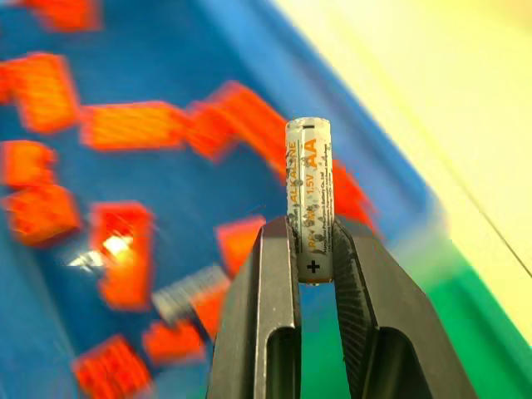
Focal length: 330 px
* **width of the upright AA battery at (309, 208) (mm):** 14
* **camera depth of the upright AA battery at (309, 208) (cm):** 9.6
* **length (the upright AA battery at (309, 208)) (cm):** 5.1
